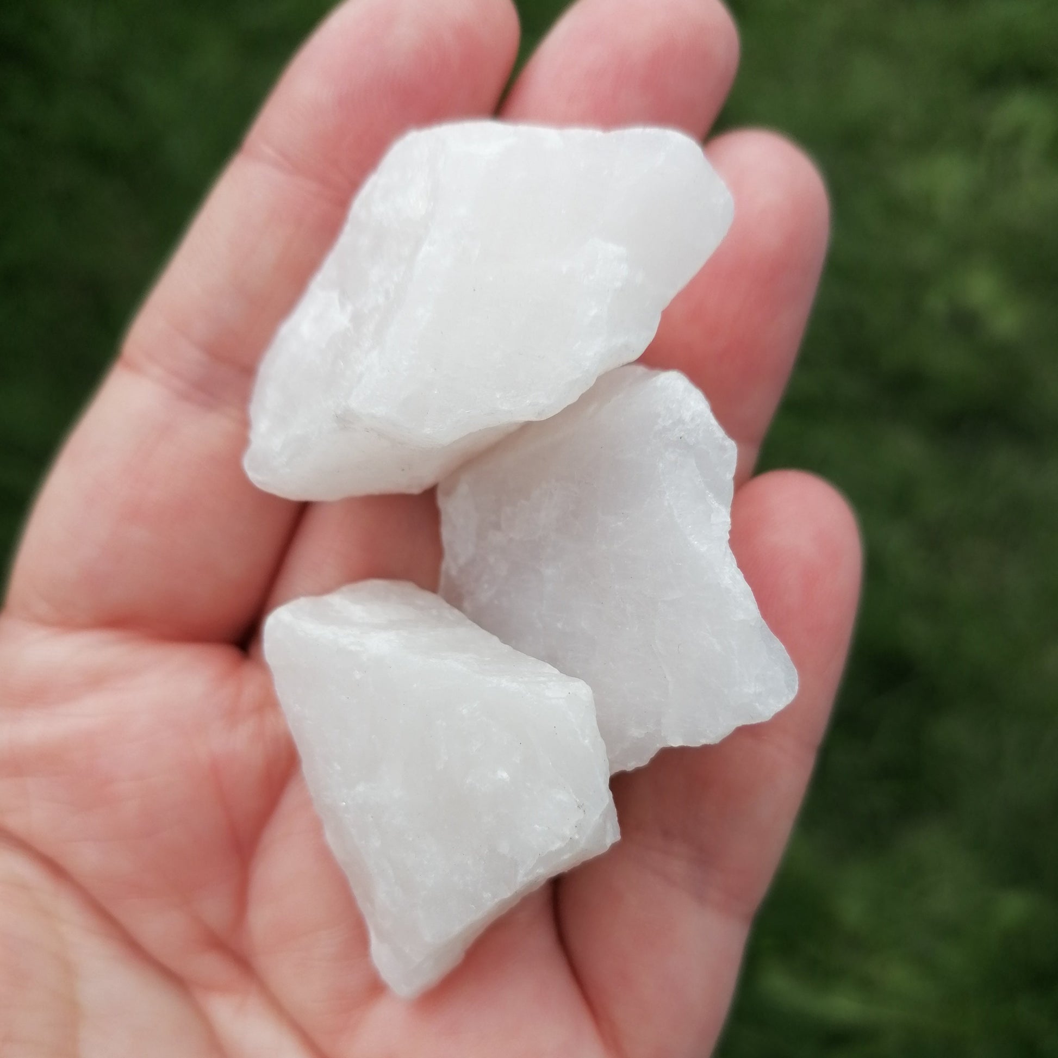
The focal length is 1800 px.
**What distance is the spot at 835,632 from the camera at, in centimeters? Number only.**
17.8

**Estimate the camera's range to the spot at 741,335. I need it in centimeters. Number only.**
18.5

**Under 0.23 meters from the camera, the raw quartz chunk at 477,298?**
yes

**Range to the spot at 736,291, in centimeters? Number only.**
18.5

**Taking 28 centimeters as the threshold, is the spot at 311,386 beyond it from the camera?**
no

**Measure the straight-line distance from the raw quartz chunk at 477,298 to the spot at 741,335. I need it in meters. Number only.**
0.033

